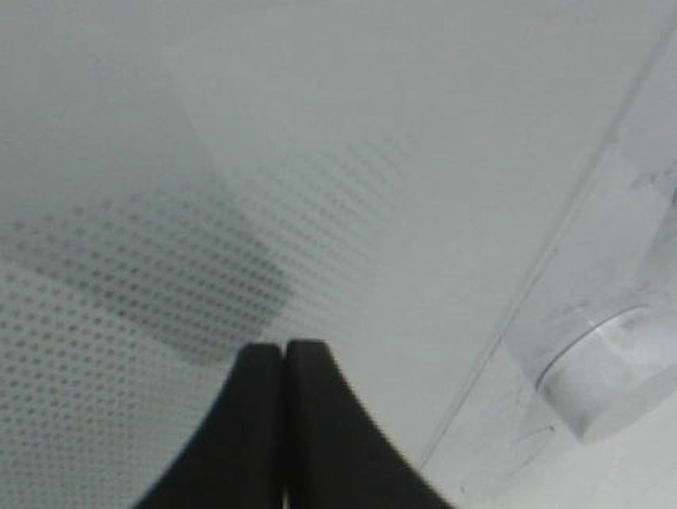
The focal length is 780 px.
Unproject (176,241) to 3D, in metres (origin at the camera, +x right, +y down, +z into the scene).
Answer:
(-0.022, -0.002, 0.105)

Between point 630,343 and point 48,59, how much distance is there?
0.133m

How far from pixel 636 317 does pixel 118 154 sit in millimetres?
124

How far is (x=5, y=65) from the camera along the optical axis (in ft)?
0.248

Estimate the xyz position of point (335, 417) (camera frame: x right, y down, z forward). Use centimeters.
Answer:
(0.0, 1.9, 9.5)

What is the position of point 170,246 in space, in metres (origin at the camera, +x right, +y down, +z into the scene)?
(-0.023, -0.001, 0.105)

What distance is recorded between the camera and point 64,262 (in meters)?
0.097

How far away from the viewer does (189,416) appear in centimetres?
13.3

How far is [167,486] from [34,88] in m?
0.043

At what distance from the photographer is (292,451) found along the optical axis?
0.317ft

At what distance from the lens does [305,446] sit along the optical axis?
0.293ft

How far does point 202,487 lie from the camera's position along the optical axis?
80mm

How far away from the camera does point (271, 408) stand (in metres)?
0.097

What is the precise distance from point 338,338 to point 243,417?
0.163ft

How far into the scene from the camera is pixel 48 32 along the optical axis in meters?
0.076

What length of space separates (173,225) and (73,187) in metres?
0.016

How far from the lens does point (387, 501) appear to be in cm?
7.8
